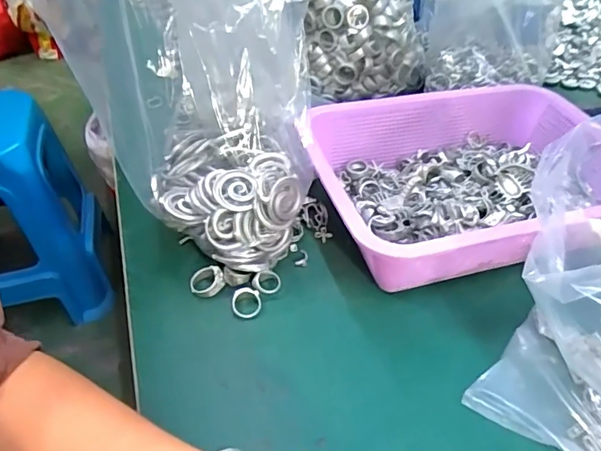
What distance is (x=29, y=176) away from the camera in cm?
104.9

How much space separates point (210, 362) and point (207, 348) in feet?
0.045

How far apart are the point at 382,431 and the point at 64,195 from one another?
131.8 centimetres

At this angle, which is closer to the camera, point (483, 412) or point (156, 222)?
point (483, 412)

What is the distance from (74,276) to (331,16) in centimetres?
94.4

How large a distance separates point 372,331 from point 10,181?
921 millimetres

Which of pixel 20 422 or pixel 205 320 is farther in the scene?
pixel 205 320

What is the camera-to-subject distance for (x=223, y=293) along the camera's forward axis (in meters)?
0.424

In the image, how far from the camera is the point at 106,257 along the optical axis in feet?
5.273

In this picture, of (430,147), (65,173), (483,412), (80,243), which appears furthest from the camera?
(65,173)

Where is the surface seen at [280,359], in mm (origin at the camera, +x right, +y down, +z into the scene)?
(-15, 102, 383)

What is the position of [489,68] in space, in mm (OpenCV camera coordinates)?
(228, -189, 587)

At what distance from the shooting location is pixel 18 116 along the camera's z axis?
1184 millimetres

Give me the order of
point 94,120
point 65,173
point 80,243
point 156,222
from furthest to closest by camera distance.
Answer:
point 65,173, point 80,243, point 94,120, point 156,222

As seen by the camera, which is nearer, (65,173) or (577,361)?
(577,361)

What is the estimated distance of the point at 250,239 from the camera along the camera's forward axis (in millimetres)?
415

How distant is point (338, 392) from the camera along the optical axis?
0.361 meters

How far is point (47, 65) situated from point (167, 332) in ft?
7.207

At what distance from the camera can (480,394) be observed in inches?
13.70

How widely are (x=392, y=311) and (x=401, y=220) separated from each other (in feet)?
0.289

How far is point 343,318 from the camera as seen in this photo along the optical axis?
1.344 ft

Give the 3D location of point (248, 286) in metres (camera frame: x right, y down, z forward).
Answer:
(-0.043, 0.051, 0.421)

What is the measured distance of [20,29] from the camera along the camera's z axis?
2.203m
